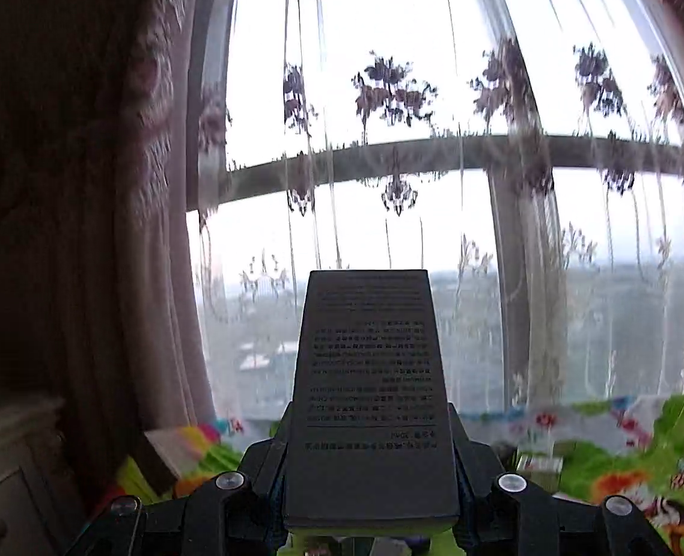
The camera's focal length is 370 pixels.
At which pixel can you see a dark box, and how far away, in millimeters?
(371, 397), 92 millimetres
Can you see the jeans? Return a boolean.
false
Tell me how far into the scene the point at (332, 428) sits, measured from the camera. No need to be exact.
86 millimetres
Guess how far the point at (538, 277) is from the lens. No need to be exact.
629 millimetres
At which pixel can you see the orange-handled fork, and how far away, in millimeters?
No orange-handled fork in view, so I can't say.
